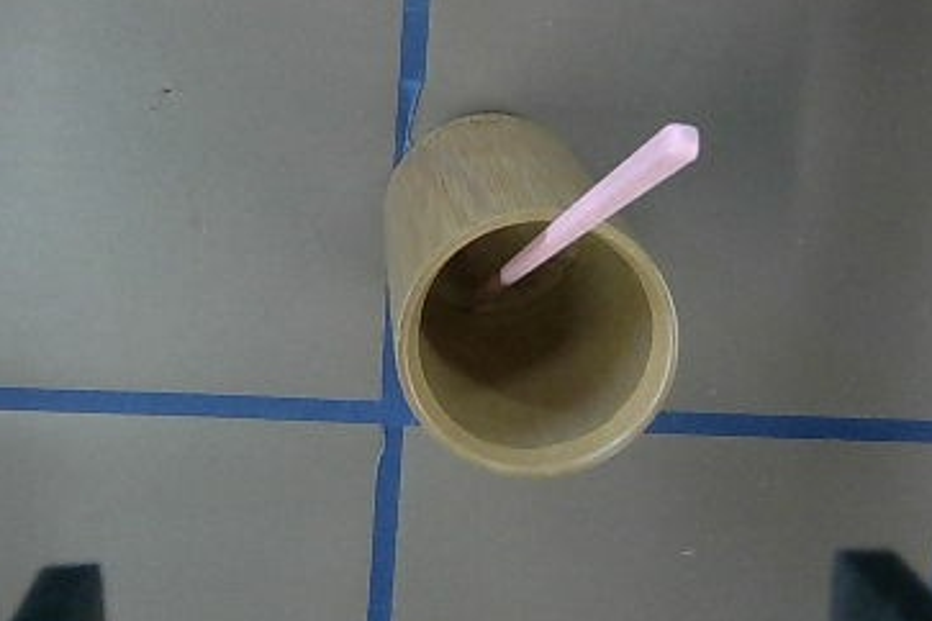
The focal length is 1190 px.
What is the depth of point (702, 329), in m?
0.472
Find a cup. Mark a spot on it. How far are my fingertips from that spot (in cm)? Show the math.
Where the fingertips would meet: at (462, 589), depth ≈ 16.0 cm
Cup: at (535, 375), depth ≈ 39.6 cm
Forward = object depth - fingertip depth = 39.6 - 16.0 = 23.6 cm
Right of the fingertips ≈ 4.0 cm
Down from the fingertips ≈ 1.8 cm
Total distance = √(forward² + right² + down²) = √(23.6² + 4.0² + 1.8²) = 24.0 cm
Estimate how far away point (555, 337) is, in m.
0.411
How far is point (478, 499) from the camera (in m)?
0.489
